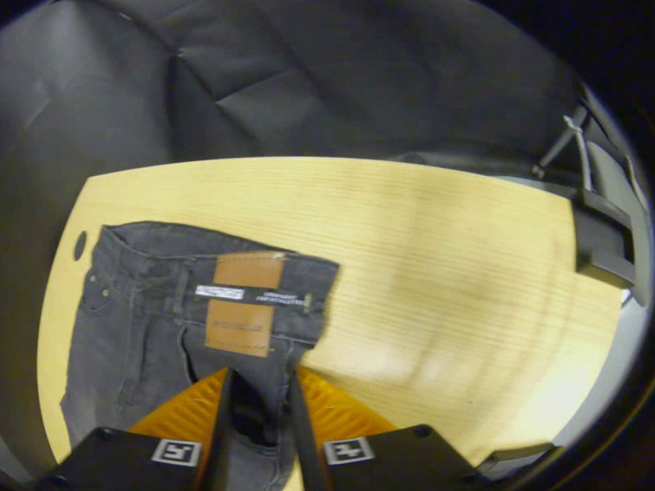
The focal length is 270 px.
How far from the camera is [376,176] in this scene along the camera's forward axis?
11.9 cm

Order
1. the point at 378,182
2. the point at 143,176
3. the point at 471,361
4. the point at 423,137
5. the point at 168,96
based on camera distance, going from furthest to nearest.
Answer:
the point at 423,137 > the point at 168,96 > the point at 143,176 > the point at 378,182 > the point at 471,361

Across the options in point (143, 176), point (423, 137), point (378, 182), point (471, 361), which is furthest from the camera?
point (423, 137)

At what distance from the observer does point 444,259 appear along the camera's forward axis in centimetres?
9.8

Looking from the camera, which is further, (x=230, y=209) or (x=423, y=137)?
(x=423, y=137)

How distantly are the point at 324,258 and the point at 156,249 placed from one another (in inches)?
4.00

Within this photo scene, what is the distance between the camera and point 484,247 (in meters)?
0.094

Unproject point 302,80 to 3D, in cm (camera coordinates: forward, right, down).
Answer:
(41.6, -2.2, -35.9)

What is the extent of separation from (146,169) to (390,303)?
0.228 m

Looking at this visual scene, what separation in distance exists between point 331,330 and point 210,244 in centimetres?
7.8

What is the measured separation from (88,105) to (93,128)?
0.045m

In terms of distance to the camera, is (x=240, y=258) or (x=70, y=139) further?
(x=70, y=139)

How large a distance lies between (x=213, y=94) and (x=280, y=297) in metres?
0.490

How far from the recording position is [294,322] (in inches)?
4.06

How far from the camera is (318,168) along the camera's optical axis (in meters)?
0.130

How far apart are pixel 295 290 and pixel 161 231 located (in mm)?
96

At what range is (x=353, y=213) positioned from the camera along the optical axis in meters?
0.116

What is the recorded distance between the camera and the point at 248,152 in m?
0.548

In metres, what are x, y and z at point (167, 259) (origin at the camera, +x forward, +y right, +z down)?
(0.128, -0.089, 0.008)

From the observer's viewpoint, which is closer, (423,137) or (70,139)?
(70,139)

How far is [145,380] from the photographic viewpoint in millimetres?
105

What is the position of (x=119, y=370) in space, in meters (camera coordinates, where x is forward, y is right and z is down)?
(0.112, -0.128, 0.092)

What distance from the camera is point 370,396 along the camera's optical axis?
3.43 inches
